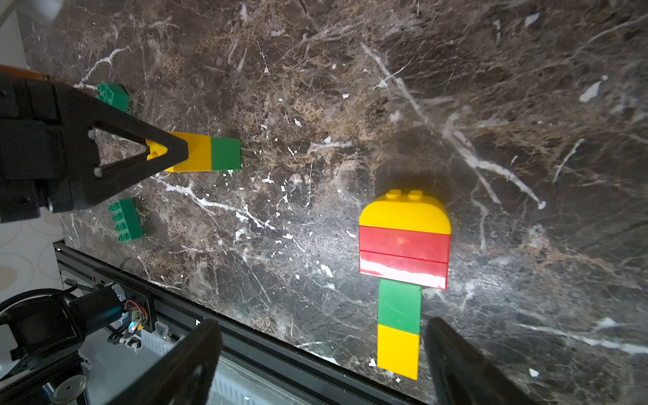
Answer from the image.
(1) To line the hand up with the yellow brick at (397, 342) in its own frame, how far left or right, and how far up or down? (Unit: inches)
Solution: The alignment correction needed for the yellow brick at (397, 342) in the gripper's frame is 2.3 inches to the right and 3.5 inches down.
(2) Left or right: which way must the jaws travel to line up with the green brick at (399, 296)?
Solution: To bring the tool in line with the green brick at (399, 296), nudge it right.
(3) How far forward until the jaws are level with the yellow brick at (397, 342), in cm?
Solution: Moving straight along its axis, the tool tip reaches the level of the yellow brick at (397, 342) after 5.4 centimeters.
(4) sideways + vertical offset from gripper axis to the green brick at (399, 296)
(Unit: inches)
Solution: To center the green brick at (399, 296) on the tool axis, the gripper moves 2.3 inches to the right and 2.0 inches down.
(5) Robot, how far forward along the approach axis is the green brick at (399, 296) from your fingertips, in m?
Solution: The gripper's remaining advance to be level with the green brick at (399, 296) is 0.064 meters.
